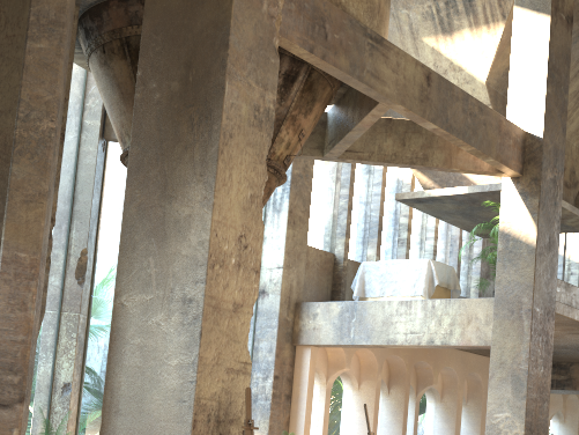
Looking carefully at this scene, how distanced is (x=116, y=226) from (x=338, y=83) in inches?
1776

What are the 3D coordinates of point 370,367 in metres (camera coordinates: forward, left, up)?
(18.24, -1.46, -2.71)

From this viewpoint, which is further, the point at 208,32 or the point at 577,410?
the point at 577,410

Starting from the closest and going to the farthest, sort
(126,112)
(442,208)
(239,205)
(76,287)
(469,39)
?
(239,205), (126,112), (76,287), (469,39), (442,208)

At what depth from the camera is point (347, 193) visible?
18216mm

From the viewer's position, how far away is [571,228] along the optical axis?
1909 cm

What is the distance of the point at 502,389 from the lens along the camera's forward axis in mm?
13742

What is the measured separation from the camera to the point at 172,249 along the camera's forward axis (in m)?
8.44

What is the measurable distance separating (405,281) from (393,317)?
98 centimetres

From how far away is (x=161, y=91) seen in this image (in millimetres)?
8960

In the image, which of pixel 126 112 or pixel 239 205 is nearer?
pixel 239 205

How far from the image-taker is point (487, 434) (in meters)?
13.7

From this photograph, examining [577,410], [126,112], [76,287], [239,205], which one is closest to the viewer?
[239,205]

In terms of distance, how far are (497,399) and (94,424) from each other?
4308 centimetres

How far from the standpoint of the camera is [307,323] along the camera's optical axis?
1675cm

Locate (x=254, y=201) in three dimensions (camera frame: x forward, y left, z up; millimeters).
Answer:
(8627, 286, 122)

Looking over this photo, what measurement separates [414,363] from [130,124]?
910 cm

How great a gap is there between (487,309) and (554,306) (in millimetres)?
975

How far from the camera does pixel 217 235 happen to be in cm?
826

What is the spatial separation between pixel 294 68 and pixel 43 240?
412 centimetres

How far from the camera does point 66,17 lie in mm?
9111

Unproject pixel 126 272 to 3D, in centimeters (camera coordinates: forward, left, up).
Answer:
(875, 138, -47)
